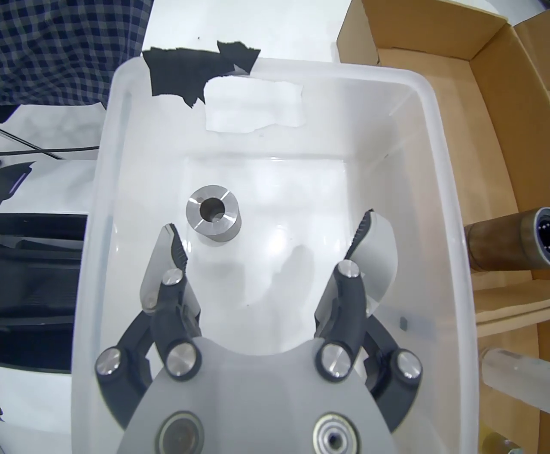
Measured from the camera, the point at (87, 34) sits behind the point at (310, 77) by 6.1 inches.
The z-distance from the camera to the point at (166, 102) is 5.6 inches.
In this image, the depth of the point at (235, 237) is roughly 7.7 inches.
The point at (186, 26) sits 9.6 inches from the camera.
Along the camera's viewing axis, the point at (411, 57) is 9.8 inches out.
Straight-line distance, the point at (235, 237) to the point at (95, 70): 15.9 inches.
